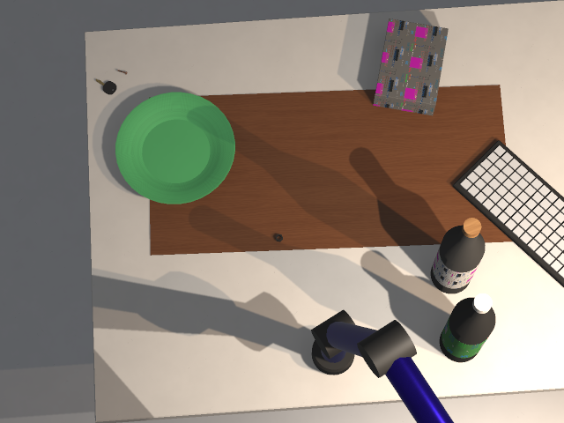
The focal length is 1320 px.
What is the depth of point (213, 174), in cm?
251.9
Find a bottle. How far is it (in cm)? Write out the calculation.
Pixel: (468, 328)
Edges: (450, 316), (487, 337)
Apparent span = sqrt((487 - 450)^2 + (337 - 316)^2) = 43 px
True span ≈ 7.3 cm
Distance from the camera = focal length * true span / apparent span = 1320 * 7.3 / 43 = 224.1 cm
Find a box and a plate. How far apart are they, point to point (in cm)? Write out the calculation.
Box: at (411, 67), depth ≈ 254.1 cm
Plate: at (174, 148), depth ≈ 254.6 cm
Offset in the image plane ≈ 48.1 cm
Depth offset = 254.6 - 254.1 = 0.5 cm
Distance = sqrt(offset in the image plane^2 + depth offset^2) = sqrt(48.1^2 + 0.5^2) = 48.1 cm
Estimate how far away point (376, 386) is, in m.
2.407
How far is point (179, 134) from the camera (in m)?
2.555
